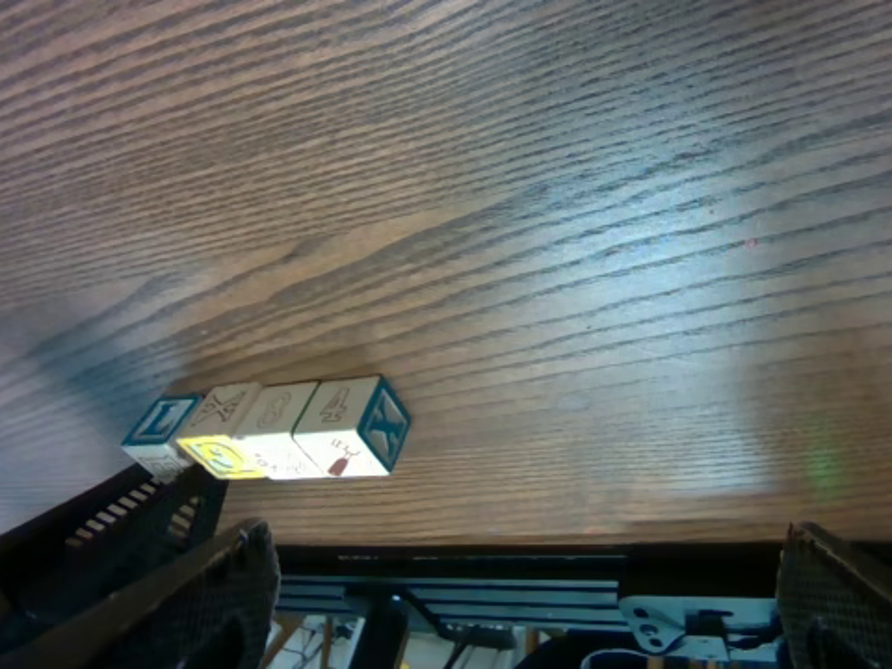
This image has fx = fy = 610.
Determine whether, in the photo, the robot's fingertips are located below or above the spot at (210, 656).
Above.

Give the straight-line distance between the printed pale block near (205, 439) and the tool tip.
20.6 cm.

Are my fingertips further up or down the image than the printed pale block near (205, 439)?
Down.

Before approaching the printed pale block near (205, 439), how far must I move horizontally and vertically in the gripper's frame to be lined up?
Left by 13.5 cm; down by 7.4 cm.

